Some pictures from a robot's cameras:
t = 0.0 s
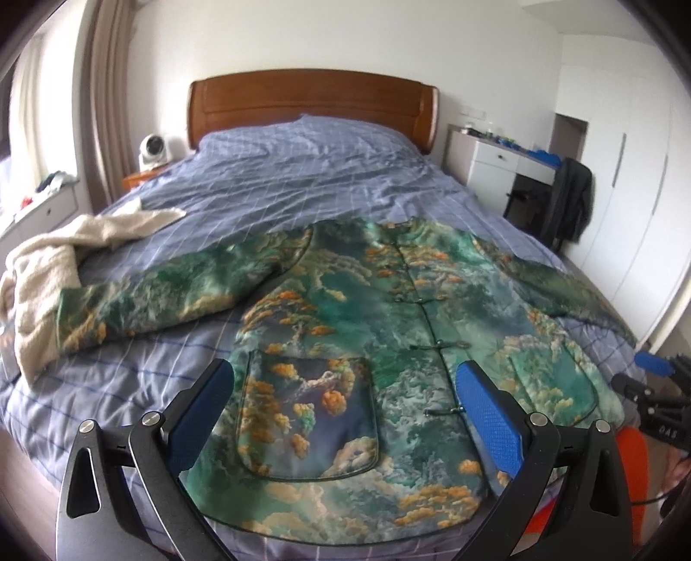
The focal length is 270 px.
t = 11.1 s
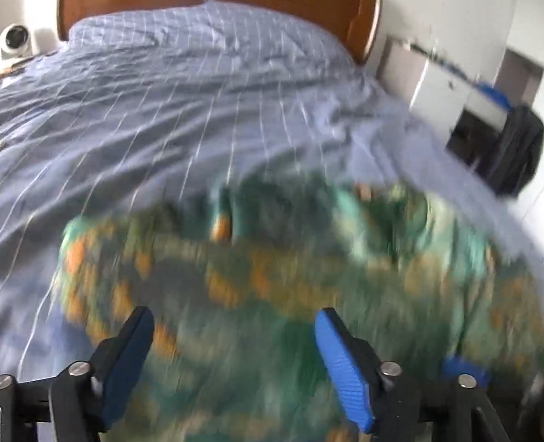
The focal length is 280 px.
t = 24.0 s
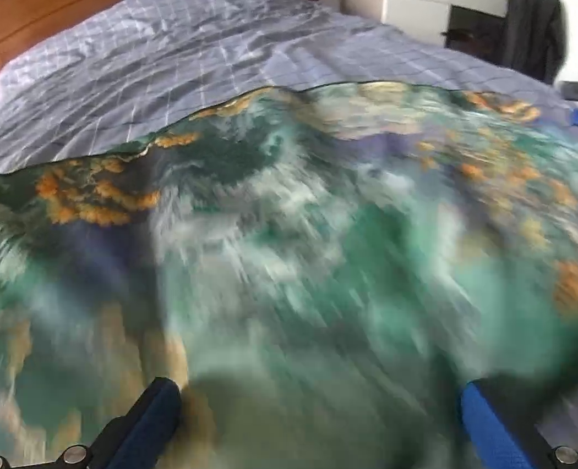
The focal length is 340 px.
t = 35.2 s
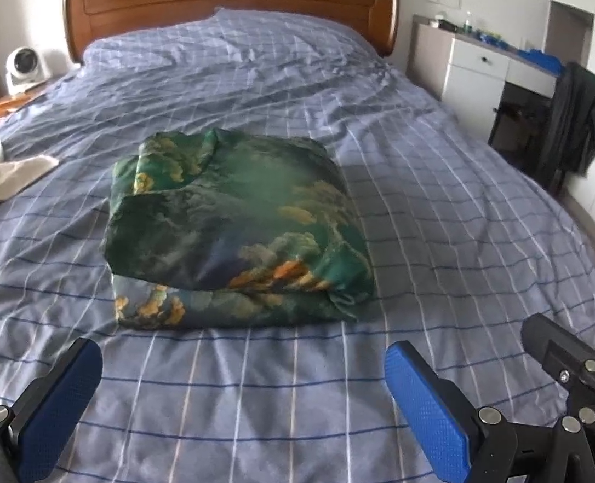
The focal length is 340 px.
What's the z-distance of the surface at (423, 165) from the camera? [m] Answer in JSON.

{"answer_m": 0.61}

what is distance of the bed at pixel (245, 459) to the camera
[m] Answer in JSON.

{"answer_m": 0.20}

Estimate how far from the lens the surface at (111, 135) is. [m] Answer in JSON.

{"answer_m": 0.62}

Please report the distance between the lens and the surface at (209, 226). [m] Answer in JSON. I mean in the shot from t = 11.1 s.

{"answer_m": 0.22}

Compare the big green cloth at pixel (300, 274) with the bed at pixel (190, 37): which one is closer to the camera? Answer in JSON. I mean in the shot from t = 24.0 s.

{"answer": "big green cloth"}

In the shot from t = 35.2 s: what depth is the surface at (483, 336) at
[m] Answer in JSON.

{"answer_m": 0.31}

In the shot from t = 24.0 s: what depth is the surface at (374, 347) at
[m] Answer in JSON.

{"answer_m": 0.11}

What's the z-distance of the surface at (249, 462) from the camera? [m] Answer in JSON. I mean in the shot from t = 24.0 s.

{"answer_m": 0.08}

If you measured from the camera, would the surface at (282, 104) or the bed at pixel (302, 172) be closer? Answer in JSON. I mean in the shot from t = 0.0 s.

{"answer": "bed at pixel (302, 172)"}

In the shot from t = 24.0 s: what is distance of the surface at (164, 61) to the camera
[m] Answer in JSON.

{"answer_m": 0.62}

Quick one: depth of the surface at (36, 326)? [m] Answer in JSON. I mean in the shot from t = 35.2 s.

{"answer_m": 0.27}

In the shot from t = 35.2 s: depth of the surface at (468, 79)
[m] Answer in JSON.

{"answer_m": 1.42}

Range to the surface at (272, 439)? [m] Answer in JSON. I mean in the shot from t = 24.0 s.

{"answer_m": 0.09}

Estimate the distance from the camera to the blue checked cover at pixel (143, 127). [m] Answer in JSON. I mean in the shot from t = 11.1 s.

{"answer_m": 0.37}

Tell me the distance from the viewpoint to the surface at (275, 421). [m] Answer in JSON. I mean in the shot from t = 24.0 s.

{"answer_m": 0.09}

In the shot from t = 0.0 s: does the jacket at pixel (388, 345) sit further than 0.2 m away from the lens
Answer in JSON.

{"answer": true}

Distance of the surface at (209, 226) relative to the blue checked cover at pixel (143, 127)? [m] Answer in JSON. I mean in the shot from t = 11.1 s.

{"answer_m": 0.25}

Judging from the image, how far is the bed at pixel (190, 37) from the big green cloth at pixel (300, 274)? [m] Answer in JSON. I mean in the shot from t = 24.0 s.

{"answer_m": 0.94}

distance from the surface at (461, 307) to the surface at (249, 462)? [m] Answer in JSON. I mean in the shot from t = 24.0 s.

{"answer_m": 0.09}

